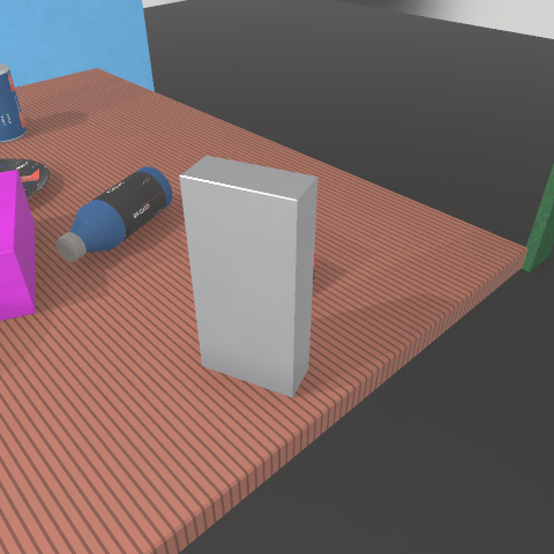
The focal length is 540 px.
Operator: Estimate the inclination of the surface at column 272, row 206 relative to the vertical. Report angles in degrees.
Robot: about 0 degrees
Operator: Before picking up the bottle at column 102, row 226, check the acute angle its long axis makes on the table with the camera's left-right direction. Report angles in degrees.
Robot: about 64 degrees
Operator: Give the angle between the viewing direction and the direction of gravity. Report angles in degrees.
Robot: about 53 degrees
